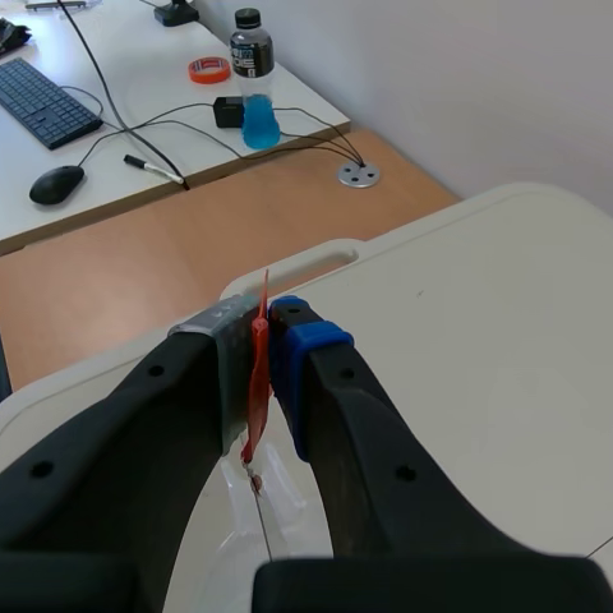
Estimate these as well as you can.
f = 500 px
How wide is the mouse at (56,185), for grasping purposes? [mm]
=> It measures about 57 millimeters.
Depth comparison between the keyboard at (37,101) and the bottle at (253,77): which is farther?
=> Probably the keyboard.
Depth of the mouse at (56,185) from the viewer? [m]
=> Close to 0.833 meters.
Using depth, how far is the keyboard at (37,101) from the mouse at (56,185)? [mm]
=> Around 345 millimeters, point to point.
